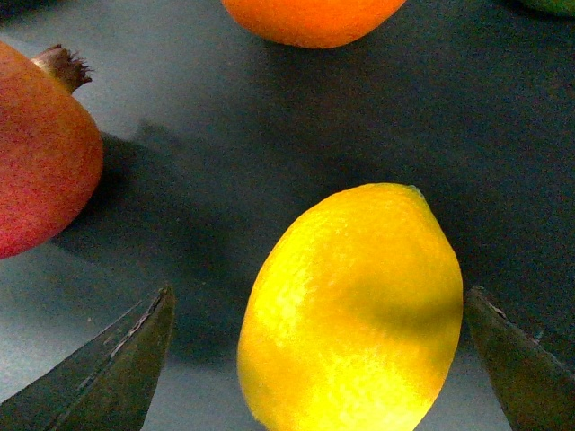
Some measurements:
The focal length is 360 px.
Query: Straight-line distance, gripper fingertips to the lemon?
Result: Around 2.1 cm
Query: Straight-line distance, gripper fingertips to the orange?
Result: Around 8.6 cm
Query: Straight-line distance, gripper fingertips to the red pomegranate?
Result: Around 8.4 cm
